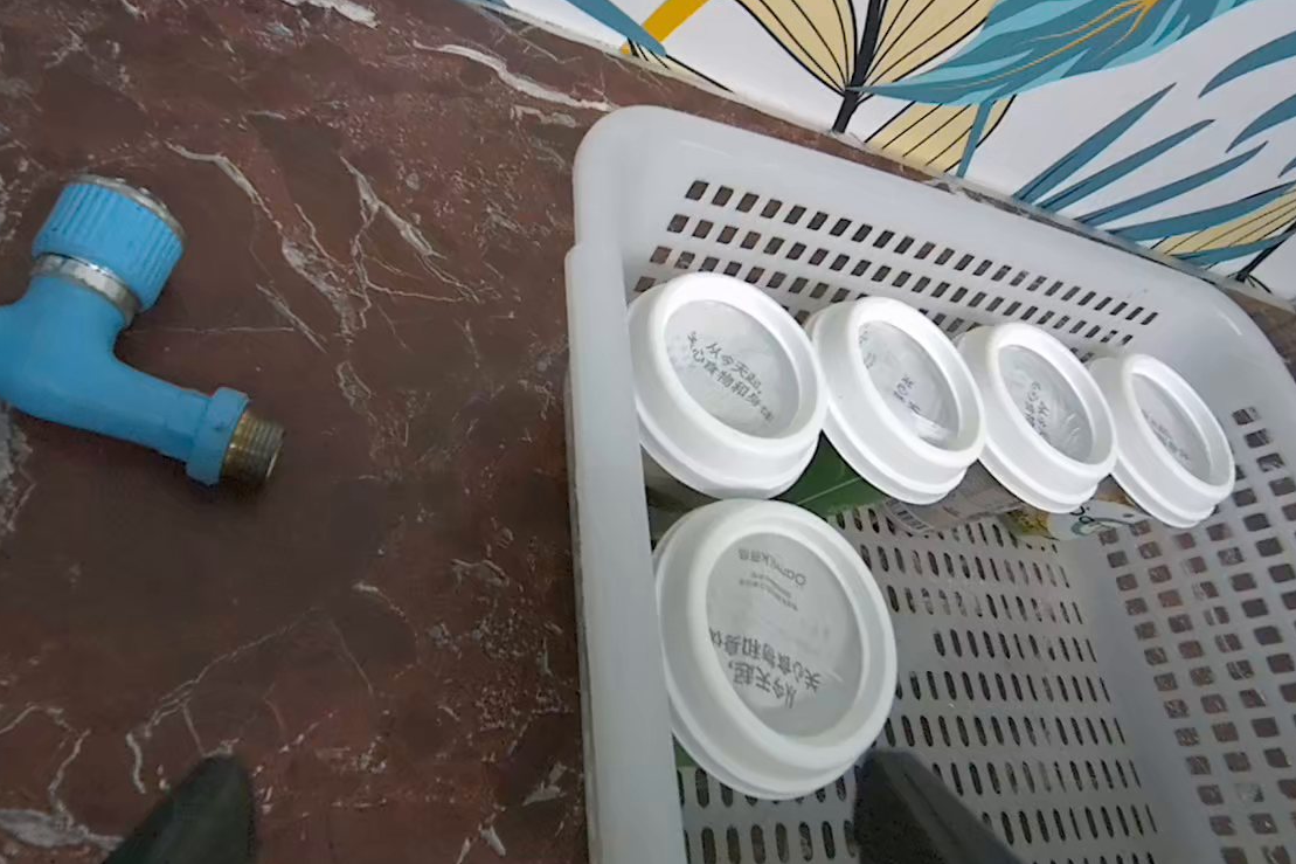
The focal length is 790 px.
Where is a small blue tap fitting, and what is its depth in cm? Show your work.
Position in the image: (29, 351)
Edge pixels: (68, 424), (122, 182)
Span in the image = sqrt((122 - 68)^2 + (424 - 182)^2) = 248 px
Real span ≈ 7.0 cm
Depth = focal length * real span / span in the image = 790 * 7.0 / 248 = 22.3 cm
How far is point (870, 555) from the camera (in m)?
0.337
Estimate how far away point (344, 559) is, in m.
0.255
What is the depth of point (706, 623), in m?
0.198
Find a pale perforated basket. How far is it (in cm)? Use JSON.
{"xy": [1198, 711], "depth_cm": 33.8}
